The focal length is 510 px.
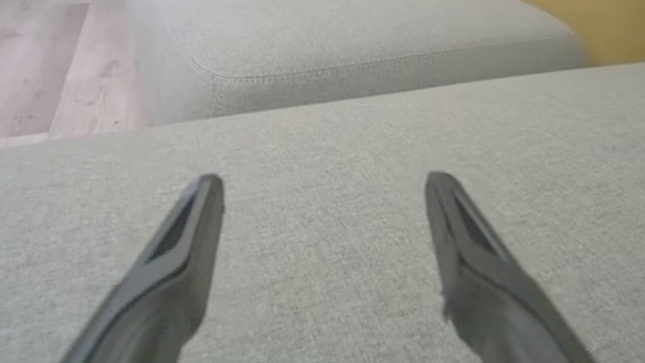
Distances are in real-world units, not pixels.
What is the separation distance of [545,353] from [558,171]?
0.733ft

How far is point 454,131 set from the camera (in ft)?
1.023

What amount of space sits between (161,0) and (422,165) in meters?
0.648

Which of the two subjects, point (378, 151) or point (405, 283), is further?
point (378, 151)

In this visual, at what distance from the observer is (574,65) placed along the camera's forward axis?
67.6 centimetres

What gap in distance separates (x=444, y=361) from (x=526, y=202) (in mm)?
105

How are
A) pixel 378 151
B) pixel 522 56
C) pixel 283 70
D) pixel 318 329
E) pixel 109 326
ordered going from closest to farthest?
pixel 109 326 → pixel 318 329 → pixel 378 151 → pixel 283 70 → pixel 522 56

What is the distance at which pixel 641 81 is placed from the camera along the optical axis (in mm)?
405

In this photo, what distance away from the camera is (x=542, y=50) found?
643 millimetres

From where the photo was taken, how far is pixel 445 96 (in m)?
0.367

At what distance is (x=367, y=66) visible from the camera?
21.96 inches

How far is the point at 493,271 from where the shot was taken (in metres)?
0.083

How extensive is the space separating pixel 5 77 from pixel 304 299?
1.476 m

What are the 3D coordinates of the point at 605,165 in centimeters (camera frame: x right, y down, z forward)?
(15.4, -0.9, 27.5)

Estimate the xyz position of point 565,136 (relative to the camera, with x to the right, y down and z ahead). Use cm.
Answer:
(14.7, -2.7, 30.5)

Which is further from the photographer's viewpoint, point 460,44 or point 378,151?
point 460,44

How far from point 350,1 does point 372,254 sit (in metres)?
0.509

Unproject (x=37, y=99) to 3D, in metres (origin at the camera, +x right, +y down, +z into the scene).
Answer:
(-0.707, -0.205, 1.240)

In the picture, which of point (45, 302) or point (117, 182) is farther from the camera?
point (117, 182)

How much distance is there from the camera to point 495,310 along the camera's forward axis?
0.080m

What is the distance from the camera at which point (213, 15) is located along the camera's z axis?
25.11 inches

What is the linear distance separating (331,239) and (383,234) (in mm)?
23

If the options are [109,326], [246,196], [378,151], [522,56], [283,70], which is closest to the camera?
[109,326]
